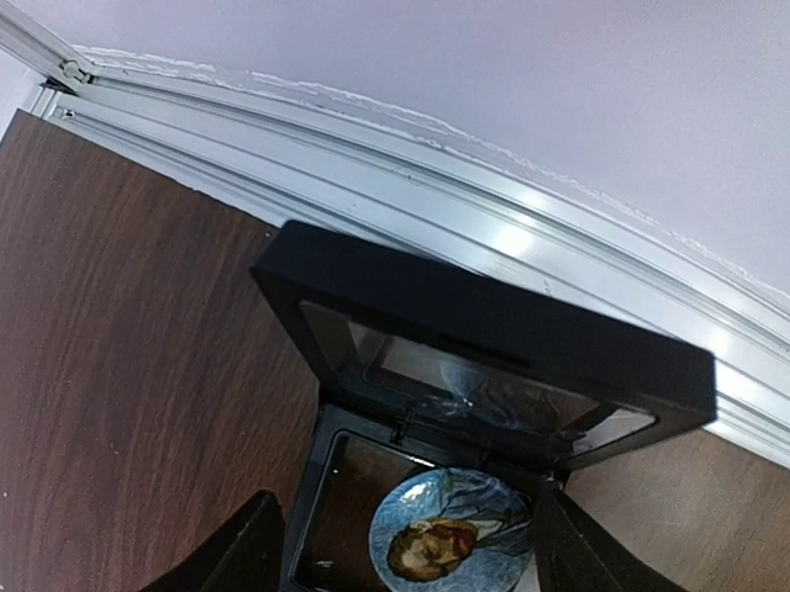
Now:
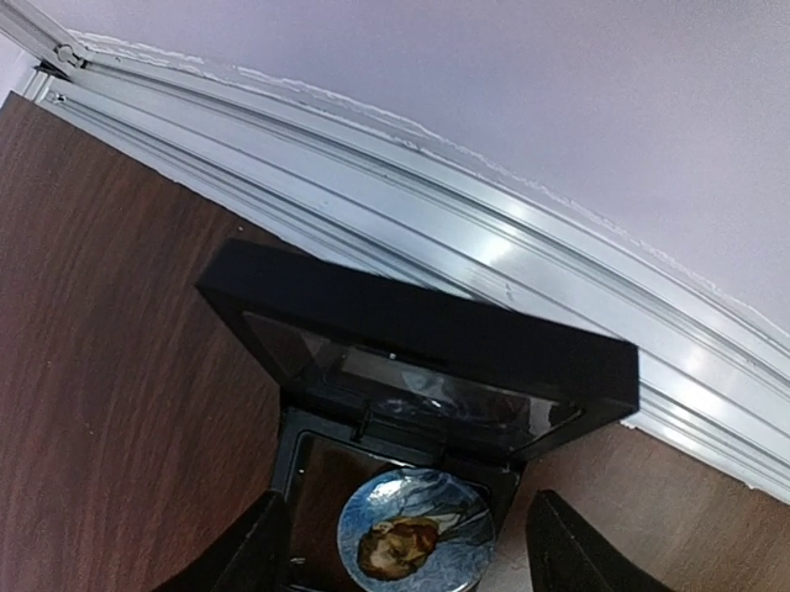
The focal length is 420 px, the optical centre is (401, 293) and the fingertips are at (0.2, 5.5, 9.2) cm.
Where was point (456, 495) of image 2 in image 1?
[501, 501]
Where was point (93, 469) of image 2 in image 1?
[120, 489]
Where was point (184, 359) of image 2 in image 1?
[213, 373]
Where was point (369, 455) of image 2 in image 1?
[409, 458]
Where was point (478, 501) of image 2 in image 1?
[523, 510]
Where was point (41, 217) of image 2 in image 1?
[55, 233]
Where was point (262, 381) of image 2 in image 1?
[297, 393]
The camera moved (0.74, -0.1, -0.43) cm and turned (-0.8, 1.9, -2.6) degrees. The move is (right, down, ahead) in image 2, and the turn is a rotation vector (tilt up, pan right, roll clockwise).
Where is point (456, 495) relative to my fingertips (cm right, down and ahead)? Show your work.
Same point in image 1: (501, 501)
Lens distortion: too large to triangulate
Depth by eye: about 10.0 cm
Right of the camera: about 1.4 cm
Down from the camera: about 5.2 cm
Offset = (right, down, depth) - fingertips = (1.4, 5.2, 10.0) - (0.2, 5.5, 9.2) = (1.2, -0.3, 0.8) cm
Is that point where the fingertips would close? maybe
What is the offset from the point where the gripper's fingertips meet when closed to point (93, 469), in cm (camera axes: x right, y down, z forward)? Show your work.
Same point in image 1: (120, 489)
Lens distortion: too large to triangulate
Depth by eye: about 13.8 cm
Right of the camera: about -13.5 cm
Down from the camera: about 7.7 cm
Offset = (right, down, depth) - fingertips = (-13.5, 7.7, 13.8) - (0.2, 5.5, 9.2) = (-13.7, 2.2, 4.6) cm
Is that point where the fingertips would close? no
